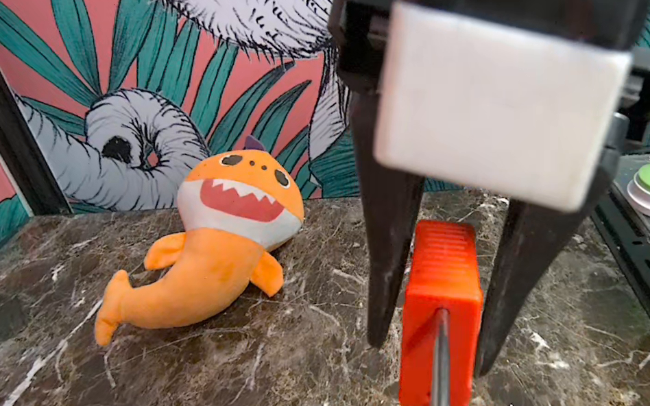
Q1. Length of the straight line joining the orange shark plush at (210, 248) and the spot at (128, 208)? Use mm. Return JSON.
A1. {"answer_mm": 344}

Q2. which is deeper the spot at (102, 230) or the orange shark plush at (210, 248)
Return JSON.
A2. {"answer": "spot at (102, 230)"}

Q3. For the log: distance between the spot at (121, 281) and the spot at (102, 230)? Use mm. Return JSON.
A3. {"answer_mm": 201}

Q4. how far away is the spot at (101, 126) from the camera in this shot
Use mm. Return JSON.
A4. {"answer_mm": 708}

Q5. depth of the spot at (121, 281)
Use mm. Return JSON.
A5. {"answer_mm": 474}

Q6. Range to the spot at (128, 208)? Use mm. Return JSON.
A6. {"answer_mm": 772}

